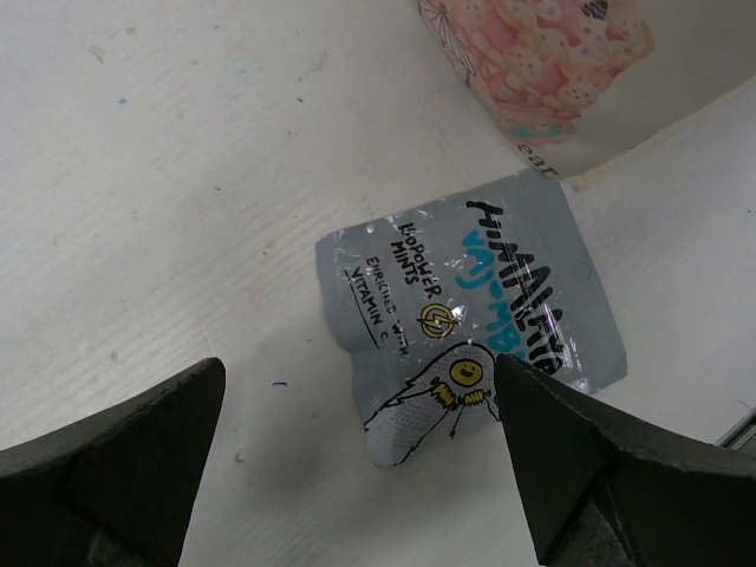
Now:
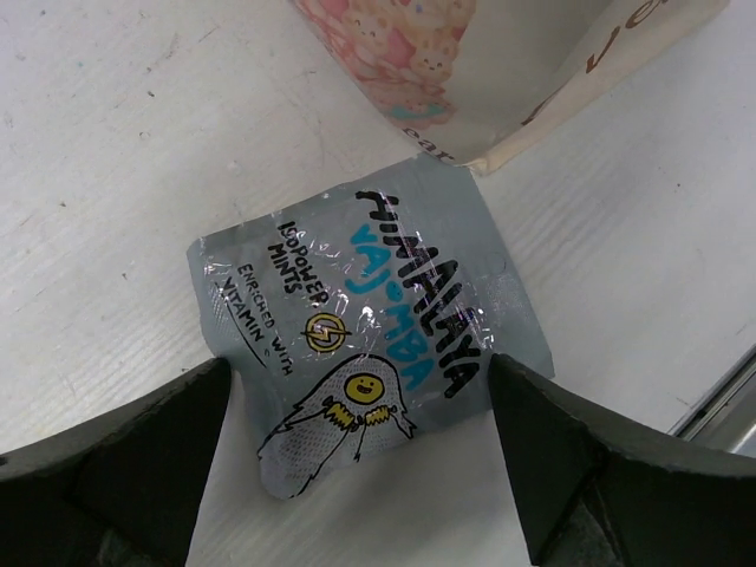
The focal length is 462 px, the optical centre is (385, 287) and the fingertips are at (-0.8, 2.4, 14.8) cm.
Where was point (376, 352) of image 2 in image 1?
[478, 341]
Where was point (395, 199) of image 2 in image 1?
[499, 209]
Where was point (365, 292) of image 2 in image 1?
[472, 288]
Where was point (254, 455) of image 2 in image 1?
[361, 427]
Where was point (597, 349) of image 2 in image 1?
[668, 351]
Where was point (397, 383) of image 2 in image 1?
[493, 370]
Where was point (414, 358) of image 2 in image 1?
[509, 349]
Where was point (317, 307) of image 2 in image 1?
[431, 298]
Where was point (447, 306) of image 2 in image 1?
[538, 306]
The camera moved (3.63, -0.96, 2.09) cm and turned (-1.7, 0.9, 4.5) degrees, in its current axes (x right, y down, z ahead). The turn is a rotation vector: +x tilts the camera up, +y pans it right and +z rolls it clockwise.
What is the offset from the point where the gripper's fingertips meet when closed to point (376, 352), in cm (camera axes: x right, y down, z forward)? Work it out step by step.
Match in image 1: (478, 341)
Lens distortion: small
With the camera's turn undone = (478, 341) rotated by (1.7, -0.9, -4.5) degrees = (474, 320)
Parallax in x = 474 - 376 = 98 px
Pixels from centre = 474 - 385 = 89 px
Depth = (focal length · move right - pixels from centre · move ahead) / parallax = (462 · 3.63 - 89 · 2.09) / 98 = (1677.06 - 186.01) / 98 = 1491.05 / 98 = 15.2 cm
Right of the camera = (x - centre x) · depth / focal length = (376 - 385) · 15.2 / 462 = -0.3 cm
Down from the camera = (y - centre y) · depth / focal length = (352 - 287) · 15.2 / 462 = 2.1 cm
Offset = (right, down, depth) - fingertips = (-0.3, 2.1, 15.2) - (-0.8, 2.4, 14.8) = (0.5, -0.3, 0.4) cm
Is that point where the fingertips would close? yes
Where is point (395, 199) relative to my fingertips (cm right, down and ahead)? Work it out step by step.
Match in image 1: (499, 209)
Lens distortion: small
With the camera's turn undone = (499, 209) rotated by (1.7, -0.9, -4.5) degrees = (485, 187)
Parallax in x = 485 - 395 = 90 px
Pixels from centre = 485 - 385 = 100 px
Depth = (focal length · move right - pixels from centre · move ahead) / parallax = (462 · 3.63 - 100 · 2.09) / 90 = (1677.06 - 209) / 90 = 1468.06 / 90 = 16.3 cm
Right of the camera = (x - centre x) · depth / focal length = (395 - 385) · 16.3 / 462 = 0.4 cm
Down from the camera = (y - centre y) · depth / focal length = (199 - 287) · 16.3 / 462 = -3.1 cm
Offset = (right, down, depth) - fingertips = (0.4, -3.1, 16.3) - (-0.8, 2.4, 14.8) = (1.2, -5.5, 1.5) cm
Is that point where the fingertips would close? no
